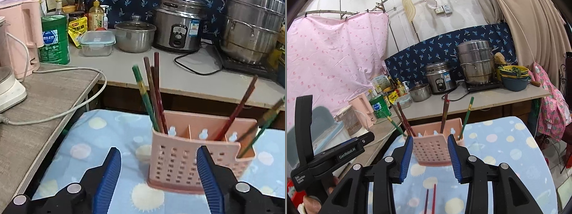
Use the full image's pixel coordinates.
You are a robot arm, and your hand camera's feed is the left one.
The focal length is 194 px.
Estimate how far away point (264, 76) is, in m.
0.775
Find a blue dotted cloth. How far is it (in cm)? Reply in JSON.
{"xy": [120, 129], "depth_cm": 48.2}
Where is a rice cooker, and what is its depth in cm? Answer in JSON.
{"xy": [179, 24], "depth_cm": 78.7}
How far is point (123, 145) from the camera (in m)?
0.435
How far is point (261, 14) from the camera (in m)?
0.627
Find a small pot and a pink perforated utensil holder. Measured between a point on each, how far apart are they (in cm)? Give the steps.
Small pot: pixel (135, 36), depth ≈ 78.2 cm
Pink perforated utensil holder: pixel (189, 163), depth ≈ 30.1 cm
Gap in the image plane ≈ 39.9 cm
Depth gap = 78.2 − 30.1 = 48.1 cm
Straight-line distance = √(gap in the image plane² + depth gap²) = √(39.9² + 48.1²) = 62.5 cm
